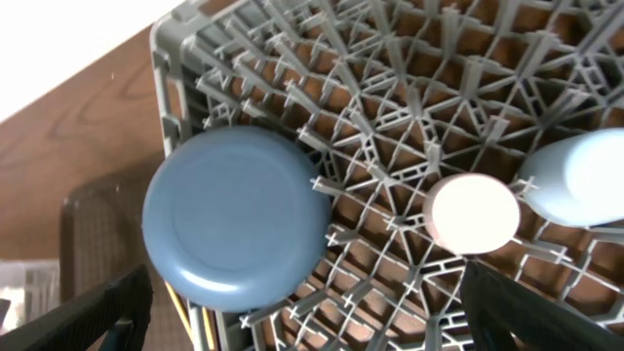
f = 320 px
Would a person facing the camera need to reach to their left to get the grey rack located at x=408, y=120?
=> yes
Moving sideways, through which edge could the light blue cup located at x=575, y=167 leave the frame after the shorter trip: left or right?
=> right
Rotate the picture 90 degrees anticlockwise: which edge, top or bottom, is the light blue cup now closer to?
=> top
